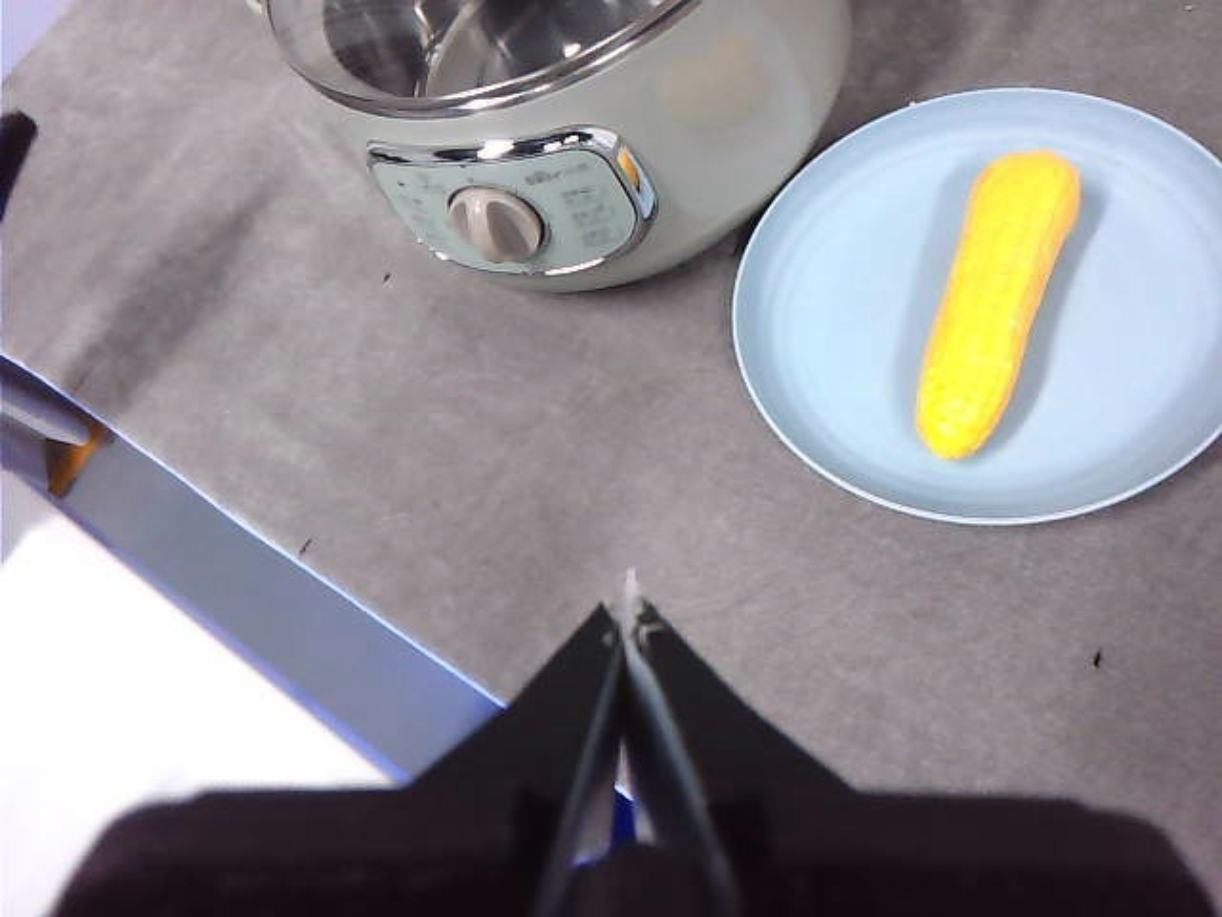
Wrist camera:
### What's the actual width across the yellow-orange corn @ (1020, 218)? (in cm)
approximately 3.4 centimetres

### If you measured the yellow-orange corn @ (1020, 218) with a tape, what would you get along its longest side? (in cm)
approximately 13.0 centimetres

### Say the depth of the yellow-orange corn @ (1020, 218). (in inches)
approximately 13.3 inches

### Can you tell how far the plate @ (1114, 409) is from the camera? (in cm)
approximately 33.1 centimetres

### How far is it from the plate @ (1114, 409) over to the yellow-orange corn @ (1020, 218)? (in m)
approximately 0.082 metres

